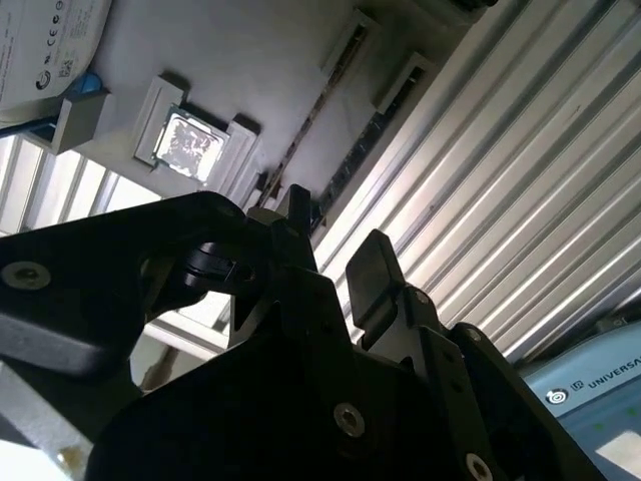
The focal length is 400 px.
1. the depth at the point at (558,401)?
314 mm.
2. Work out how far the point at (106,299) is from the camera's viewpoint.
69 mm.
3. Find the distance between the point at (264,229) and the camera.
112 mm.
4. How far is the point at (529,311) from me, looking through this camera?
314 mm.
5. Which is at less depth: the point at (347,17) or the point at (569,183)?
The point at (347,17).
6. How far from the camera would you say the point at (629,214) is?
274 mm.
